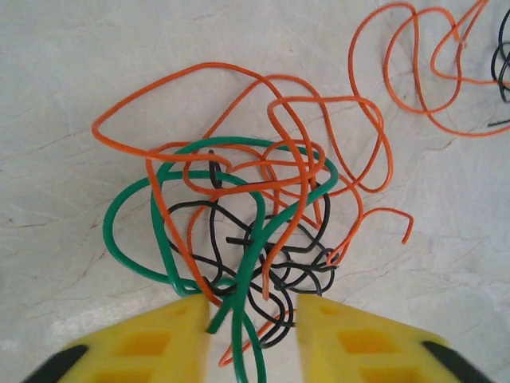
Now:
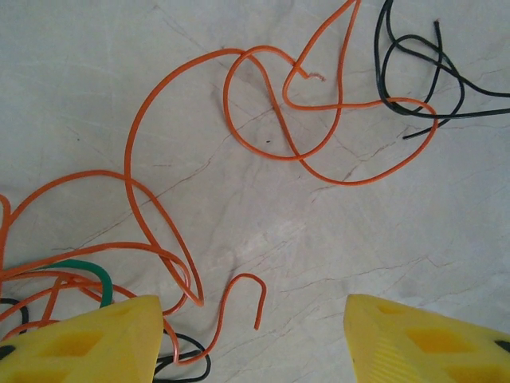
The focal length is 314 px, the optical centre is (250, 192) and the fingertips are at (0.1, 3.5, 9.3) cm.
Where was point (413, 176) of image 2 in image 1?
[489, 161]
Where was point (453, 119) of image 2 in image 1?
out of view
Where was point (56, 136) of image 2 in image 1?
[278, 43]
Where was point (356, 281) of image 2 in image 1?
[438, 242]
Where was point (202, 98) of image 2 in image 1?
[371, 47]
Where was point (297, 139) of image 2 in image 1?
[427, 98]
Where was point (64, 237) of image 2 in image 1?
[261, 127]
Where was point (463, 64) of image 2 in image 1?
out of view
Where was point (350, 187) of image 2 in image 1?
[448, 155]
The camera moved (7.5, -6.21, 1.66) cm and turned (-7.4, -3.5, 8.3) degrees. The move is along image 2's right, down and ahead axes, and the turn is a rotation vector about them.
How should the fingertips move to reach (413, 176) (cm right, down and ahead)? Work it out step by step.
Match in image 1: (489, 161)
Lens distortion: small
Without the rotation = (489, 161) rotated by (7.4, 3.5, -8.3) degrees = (518, 78)
Disparity in x = 518 − 413 = 105 px
Pixels from centre = 518 − 250 = 268 px
Depth = (focal length × move right − pixels from centre × move ahead) / disparity = (314 × 7.5 − 268 × 1.66) / 105 = (2355 − 444.88) / 105 = 1910.12 / 105 = 18.2 cm
Right of the camera = (x − centre x) × depth / focal length = (413 − 250) × 18.2 / 314 = 9.4 cm
Down from the camera = (y − centre y) × depth / focal length = (176 − 192) × 18.2 / 314 = -0.9 cm
Offset = (right, down, depth) − fingertips = (9.4, -0.9, 18.2) − (0.1, 3.5, 9.3) = (9.3, -4.4, 8.9) cm
Is that point where the fingertips would close? no
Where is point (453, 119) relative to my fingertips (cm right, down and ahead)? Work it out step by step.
Match in image 1: out of view, so can't triangulate
Depth by eye ≈ 16.5 cm
Right of the camera = (x − centre x) × depth / focal length = (453 − 250) × 16.5 / 314 = 10.7 cm
Down from the camera = (y − centre y) × depth / focal length = (119 − 192) × 16.5 / 314 = -3.8 cm
Offset = (right, down, depth) − fingertips = (10.7, -3.8, 16.5) − (0.1, 3.5, 9.3) = (10.6, -7.3, 7.2) cm
Is that point where the fingertips would close? no
